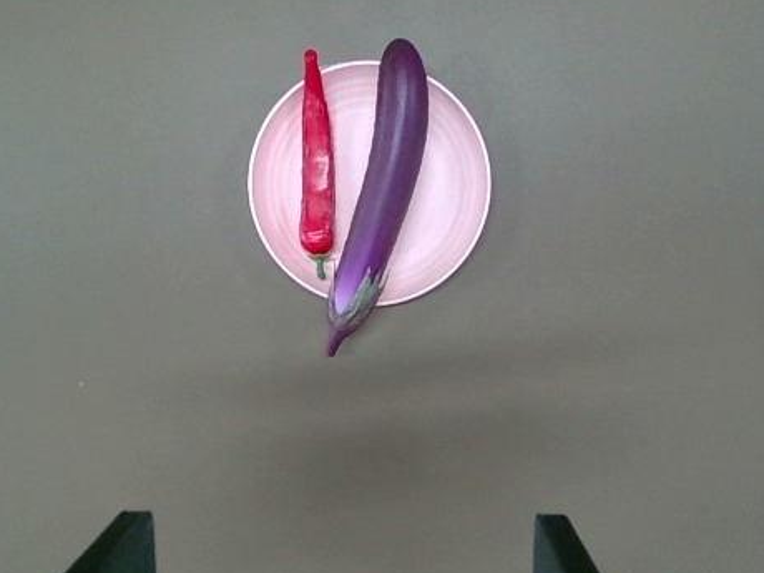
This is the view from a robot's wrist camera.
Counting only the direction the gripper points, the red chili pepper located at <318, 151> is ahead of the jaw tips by 36 centimetres.
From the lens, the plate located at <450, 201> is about 53 centimetres away.
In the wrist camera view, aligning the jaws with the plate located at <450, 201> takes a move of 6 centimetres right and 10 centimetres up.
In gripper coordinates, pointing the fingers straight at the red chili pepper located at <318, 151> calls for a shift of 5 centimetres left and 14 centimetres up.
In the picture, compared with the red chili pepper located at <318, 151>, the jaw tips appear lower.
